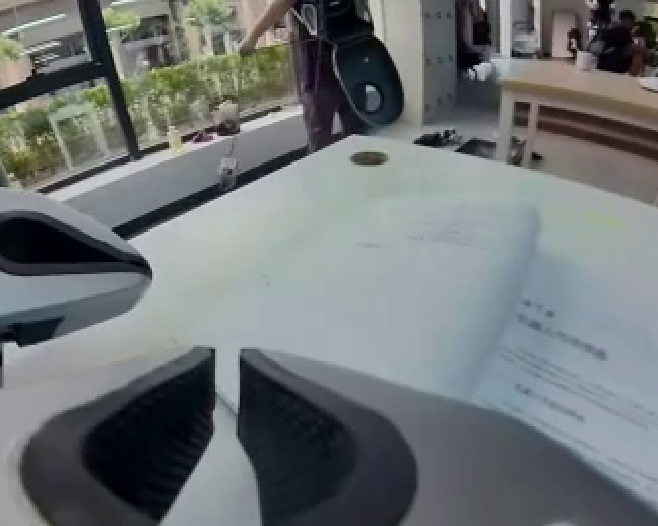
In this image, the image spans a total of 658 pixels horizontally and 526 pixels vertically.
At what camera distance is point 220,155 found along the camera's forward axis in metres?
1.97

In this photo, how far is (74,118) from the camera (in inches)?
51.54

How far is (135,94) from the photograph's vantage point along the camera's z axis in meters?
1.54

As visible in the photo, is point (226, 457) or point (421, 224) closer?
point (226, 457)

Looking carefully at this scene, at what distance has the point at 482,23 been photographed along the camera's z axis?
11.246 feet

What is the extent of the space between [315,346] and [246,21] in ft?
8.75

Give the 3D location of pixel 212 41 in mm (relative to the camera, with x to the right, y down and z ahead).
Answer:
(-793, -1660, 1790)

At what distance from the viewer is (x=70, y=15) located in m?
0.96

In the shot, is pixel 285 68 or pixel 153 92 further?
pixel 285 68

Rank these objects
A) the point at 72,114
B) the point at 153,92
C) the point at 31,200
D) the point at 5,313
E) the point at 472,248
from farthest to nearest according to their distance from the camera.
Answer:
the point at 153,92, the point at 72,114, the point at 472,248, the point at 31,200, the point at 5,313

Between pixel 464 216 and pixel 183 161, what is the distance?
1.91m

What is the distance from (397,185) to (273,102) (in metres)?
2.56

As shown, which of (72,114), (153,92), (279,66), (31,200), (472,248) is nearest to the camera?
(31,200)

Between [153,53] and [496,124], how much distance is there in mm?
3191

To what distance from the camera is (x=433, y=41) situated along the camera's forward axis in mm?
2619

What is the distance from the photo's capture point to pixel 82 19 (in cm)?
101.7

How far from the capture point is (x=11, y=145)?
3.527 feet

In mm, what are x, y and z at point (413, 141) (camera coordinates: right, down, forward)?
(794, -1047, 2672)

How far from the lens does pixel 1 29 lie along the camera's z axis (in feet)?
2.31

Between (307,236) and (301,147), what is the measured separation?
2430 millimetres

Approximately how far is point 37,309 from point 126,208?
1932 mm

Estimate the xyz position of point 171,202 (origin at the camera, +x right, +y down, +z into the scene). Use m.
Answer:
(-1.048, -0.391, 1.842)

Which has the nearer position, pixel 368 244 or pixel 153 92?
pixel 368 244
